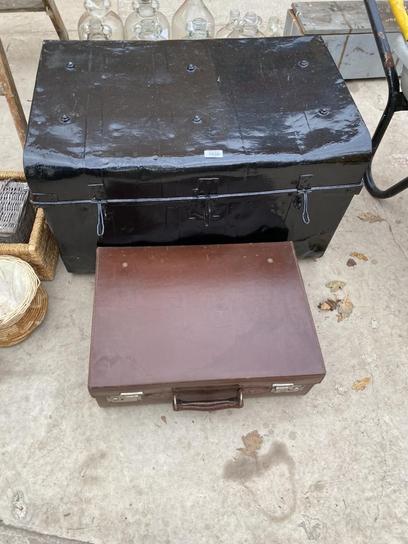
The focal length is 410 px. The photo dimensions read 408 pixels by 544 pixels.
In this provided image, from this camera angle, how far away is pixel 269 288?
178 cm

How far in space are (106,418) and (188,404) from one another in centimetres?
42

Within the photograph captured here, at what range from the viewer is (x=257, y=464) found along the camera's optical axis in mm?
1738

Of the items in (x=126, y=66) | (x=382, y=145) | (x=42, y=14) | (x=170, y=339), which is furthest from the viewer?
(x=42, y=14)

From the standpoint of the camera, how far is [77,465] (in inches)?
67.1

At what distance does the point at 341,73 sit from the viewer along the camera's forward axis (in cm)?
316

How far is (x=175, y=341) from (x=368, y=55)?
2672mm

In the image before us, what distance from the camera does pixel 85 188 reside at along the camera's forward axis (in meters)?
1.66

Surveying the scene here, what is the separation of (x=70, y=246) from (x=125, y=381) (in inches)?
29.1

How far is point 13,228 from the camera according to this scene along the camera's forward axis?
195 cm

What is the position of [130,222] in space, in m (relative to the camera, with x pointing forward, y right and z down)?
(1.85, -0.33, -0.22)

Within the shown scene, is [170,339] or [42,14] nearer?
[170,339]

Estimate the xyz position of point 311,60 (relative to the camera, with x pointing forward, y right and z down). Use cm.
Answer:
(202, 52, -103)

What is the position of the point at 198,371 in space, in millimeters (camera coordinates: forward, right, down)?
(1583, -22, 383)

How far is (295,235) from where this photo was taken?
207 cm

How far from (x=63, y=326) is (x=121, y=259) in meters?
0.51

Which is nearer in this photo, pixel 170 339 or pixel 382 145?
pixel 170 339

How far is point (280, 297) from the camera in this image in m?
1.76

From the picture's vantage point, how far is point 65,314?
2074 mm

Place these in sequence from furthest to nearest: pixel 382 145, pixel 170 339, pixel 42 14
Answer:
pixel 42 14, pixel 382 145, pixel 170 339

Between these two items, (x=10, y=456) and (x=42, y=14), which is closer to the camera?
(x=10, y=456)

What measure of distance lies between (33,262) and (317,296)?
1451mm

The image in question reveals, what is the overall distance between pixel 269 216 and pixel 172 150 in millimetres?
563
